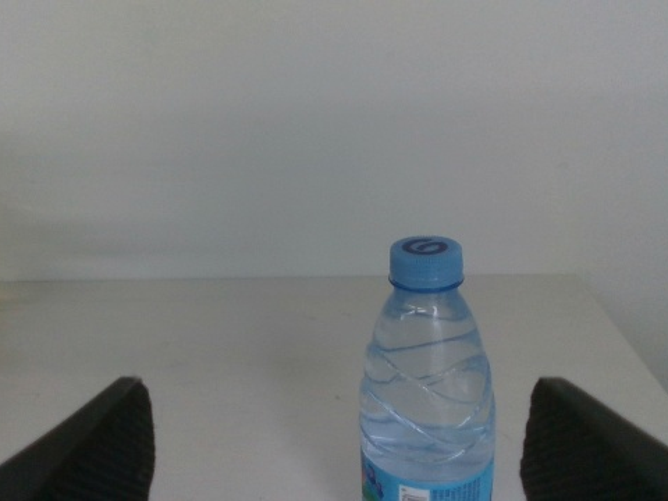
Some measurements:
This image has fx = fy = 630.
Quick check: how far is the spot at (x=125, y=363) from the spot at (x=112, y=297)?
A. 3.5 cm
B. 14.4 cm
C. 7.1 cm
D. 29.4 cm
B
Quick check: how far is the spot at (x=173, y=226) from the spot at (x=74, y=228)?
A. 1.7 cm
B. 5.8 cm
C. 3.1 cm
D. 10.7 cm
D
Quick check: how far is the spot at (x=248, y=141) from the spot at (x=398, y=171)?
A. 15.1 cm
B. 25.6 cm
A
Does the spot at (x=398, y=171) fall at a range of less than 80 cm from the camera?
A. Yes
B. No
A
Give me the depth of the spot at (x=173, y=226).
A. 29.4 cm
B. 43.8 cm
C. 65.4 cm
C
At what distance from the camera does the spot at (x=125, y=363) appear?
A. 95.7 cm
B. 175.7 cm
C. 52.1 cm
C
